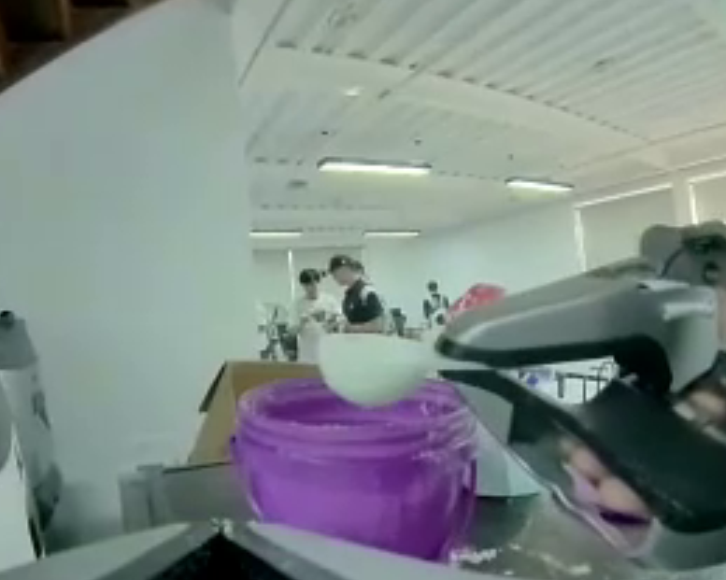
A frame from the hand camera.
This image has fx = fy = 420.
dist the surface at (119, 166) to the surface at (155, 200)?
Roughly 0.175 m.

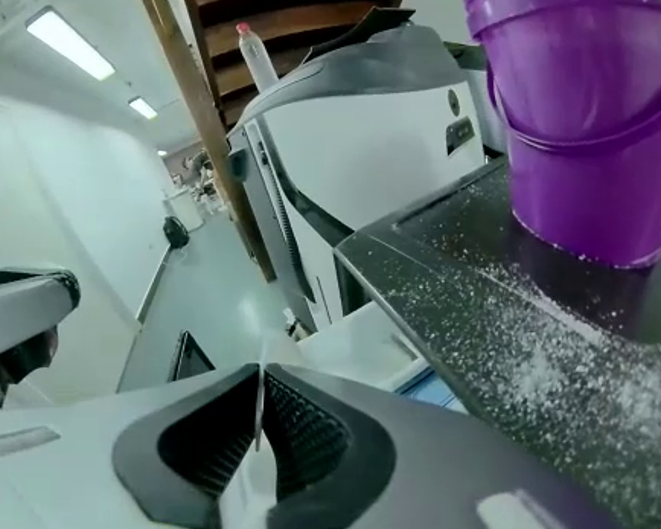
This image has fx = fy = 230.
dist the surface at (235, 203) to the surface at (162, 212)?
Roughly 2.964 m.

